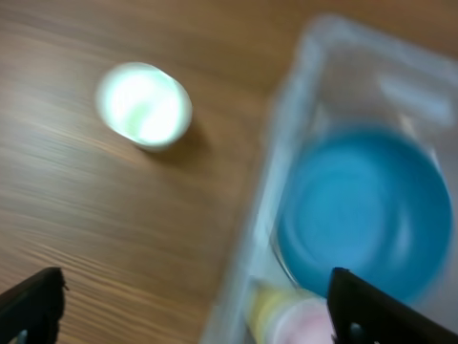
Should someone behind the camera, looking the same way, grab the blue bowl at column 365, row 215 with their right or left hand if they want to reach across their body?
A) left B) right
A
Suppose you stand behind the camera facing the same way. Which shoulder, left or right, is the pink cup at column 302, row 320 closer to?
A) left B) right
B
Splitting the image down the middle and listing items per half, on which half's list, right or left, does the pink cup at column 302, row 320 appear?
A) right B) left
A
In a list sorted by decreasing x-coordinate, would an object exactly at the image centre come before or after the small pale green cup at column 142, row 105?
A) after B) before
B
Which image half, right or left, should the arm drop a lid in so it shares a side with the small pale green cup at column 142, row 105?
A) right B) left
B
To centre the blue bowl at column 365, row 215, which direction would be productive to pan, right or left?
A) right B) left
A
